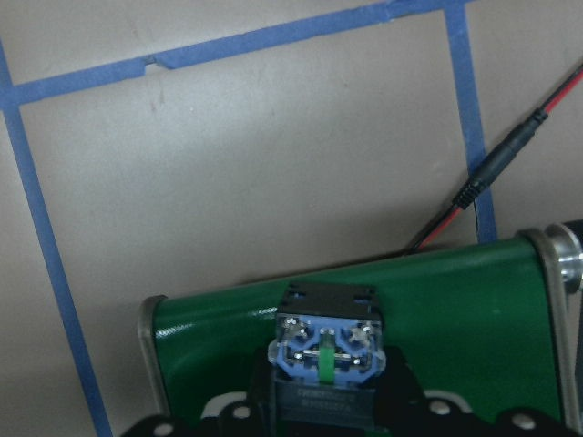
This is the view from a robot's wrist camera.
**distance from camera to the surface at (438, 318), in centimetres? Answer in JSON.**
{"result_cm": 16.0}

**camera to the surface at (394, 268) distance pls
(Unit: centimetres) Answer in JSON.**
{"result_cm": 16.5}

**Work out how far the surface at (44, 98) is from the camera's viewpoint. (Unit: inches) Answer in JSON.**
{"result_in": 9.0}

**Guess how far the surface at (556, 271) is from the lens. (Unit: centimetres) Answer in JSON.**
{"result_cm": 15.3}

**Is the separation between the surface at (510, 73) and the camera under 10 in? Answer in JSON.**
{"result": true}

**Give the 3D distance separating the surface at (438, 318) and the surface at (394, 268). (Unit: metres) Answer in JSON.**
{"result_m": 0.024}

